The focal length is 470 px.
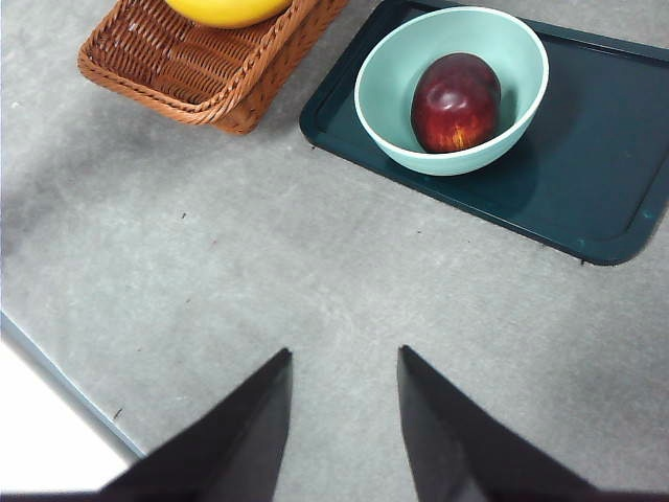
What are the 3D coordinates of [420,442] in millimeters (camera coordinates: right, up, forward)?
(16, -40, 98)

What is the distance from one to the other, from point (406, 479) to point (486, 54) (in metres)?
0.280

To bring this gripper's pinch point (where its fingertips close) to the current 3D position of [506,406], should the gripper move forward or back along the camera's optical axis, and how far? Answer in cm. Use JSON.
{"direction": "forward", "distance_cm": 14.8}

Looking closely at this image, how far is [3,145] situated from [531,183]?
0.522m

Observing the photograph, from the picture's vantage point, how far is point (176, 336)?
13.72 inches

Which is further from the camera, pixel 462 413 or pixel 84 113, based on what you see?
pixel 84 113

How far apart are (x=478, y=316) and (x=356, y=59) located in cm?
24.3

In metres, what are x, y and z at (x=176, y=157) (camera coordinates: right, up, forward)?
(-0.149, 0.082, 0.422)

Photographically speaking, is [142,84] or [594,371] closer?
[594,371]

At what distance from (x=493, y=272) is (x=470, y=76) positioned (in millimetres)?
124

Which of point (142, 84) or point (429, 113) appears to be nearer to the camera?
point (429, 113)

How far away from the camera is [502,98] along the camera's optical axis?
32.7cm

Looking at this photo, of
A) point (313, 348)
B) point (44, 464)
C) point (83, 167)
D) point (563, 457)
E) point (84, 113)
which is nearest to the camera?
point (563, 457)

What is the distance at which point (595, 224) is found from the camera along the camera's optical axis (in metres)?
0.294

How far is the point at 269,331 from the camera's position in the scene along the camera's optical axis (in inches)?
12.96

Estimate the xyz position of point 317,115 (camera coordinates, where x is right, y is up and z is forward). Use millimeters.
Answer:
(-21, 111, 391)

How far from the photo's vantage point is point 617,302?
27.6cm

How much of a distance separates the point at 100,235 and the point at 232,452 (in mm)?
386

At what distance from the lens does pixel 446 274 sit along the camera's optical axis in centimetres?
31.1

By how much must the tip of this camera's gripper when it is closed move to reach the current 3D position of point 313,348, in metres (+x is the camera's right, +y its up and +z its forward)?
(-0.021, -0.037, 0.192)

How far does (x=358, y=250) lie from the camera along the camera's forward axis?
1.102 feet

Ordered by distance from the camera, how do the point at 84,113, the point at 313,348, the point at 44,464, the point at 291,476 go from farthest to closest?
the point at 84,113 > the point at 44,464 > the point at 313,348 > the point at 291,476

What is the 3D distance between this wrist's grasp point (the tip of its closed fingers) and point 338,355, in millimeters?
190

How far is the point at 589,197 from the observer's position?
0.989 ft

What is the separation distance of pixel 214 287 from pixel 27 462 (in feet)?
0.604

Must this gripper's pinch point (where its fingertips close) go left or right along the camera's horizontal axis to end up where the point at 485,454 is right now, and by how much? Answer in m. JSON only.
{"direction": "right", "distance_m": 0.021}

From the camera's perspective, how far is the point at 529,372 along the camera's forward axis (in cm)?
27.4
